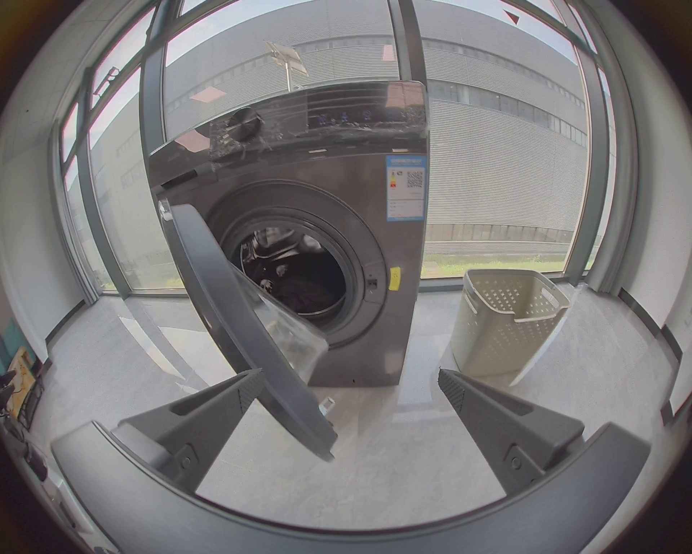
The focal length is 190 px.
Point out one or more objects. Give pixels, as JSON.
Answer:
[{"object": "wall", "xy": [670, 274]}]

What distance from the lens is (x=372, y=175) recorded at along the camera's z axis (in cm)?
27.9

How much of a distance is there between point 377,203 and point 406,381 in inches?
25.30

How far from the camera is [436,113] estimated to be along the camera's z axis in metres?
0.63

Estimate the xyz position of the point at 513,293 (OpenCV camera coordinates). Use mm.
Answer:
(708, 71, 635)

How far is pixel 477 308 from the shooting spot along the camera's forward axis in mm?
504

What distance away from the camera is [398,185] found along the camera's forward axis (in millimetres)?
285

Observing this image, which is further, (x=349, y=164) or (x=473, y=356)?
(x=473, y=356)

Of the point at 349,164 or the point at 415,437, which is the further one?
the point at 415,437

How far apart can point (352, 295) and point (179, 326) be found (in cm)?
129.1

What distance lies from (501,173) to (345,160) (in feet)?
3.28

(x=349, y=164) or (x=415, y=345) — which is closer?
(x=349, y=164)

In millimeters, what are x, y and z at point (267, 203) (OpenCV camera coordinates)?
(-145, -134, 316)

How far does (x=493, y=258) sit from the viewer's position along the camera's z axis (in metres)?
1.02

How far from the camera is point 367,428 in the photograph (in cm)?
50.3

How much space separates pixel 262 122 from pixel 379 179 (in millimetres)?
215

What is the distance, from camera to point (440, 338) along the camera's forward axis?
2.602 ft

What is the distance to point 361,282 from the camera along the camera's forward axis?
0.40m
